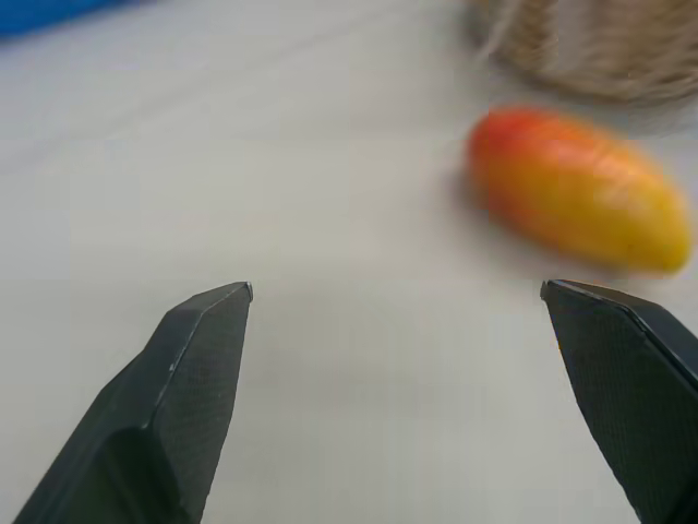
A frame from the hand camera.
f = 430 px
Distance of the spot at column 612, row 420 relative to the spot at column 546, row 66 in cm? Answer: 25.4
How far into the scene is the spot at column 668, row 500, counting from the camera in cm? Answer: 6.2
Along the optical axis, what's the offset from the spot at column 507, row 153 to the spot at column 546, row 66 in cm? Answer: 6.3
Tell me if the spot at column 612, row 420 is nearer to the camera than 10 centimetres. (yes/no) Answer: yes
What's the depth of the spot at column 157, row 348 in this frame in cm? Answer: 6.6
